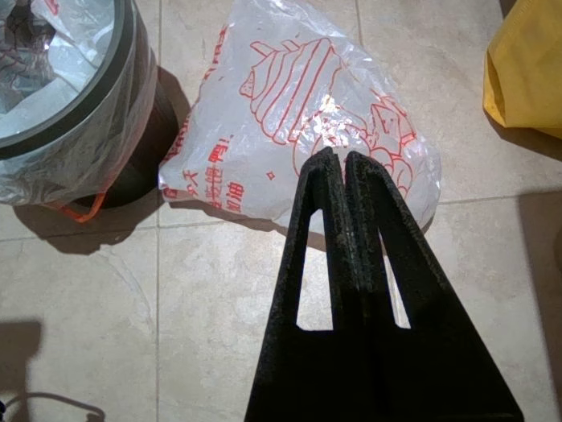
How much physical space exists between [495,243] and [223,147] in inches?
14.78

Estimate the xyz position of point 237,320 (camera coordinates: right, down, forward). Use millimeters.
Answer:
(-57, 141, 682)

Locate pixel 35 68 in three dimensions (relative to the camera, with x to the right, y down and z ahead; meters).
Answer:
(-0.299, -0.173, 0.632)

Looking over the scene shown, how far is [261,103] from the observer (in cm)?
59.7

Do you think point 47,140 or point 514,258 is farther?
point 514,258

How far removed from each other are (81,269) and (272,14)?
43.0 centimetres

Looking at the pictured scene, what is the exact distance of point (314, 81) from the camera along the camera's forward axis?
57.7 cm

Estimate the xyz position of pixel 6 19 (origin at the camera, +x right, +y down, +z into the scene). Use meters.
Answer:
(-0.307, -0.214, 0.579)

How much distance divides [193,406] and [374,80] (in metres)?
0.46

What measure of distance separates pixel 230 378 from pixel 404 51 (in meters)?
0.51

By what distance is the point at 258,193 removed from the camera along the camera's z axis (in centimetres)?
61.0

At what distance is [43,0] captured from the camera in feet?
1.74

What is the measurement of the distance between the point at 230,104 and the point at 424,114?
28.2 cm

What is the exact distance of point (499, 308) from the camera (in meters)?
0.65

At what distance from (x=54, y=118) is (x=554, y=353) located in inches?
24.12

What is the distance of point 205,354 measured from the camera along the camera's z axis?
2.205 ft

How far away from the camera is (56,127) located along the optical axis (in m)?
0.46

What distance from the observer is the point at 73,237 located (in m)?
0.73

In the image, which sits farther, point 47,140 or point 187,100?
point 187,100

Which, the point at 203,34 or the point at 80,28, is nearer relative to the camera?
the point at 80,28

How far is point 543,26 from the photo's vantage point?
0.56m
